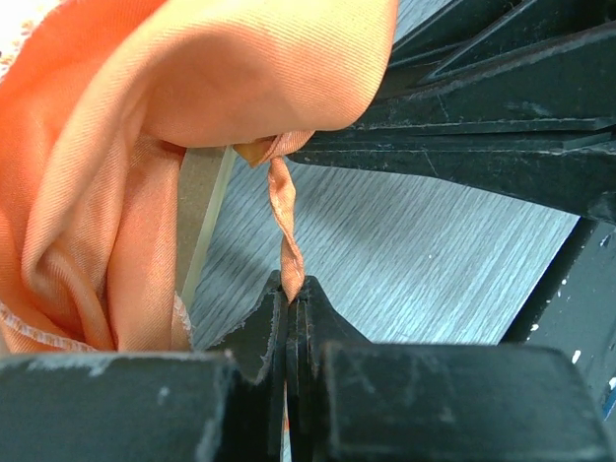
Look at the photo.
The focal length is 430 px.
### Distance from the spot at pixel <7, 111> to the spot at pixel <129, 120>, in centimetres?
around 1.9 centimetres

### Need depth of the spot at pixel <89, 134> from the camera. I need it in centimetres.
around 7.0 centimetres

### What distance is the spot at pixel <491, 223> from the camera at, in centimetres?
around 23.2 centimetres

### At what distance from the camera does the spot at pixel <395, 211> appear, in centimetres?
around 22.1 centimetres

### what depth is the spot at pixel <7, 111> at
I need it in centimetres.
around 6.7 centimetres

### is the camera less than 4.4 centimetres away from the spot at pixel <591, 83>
no

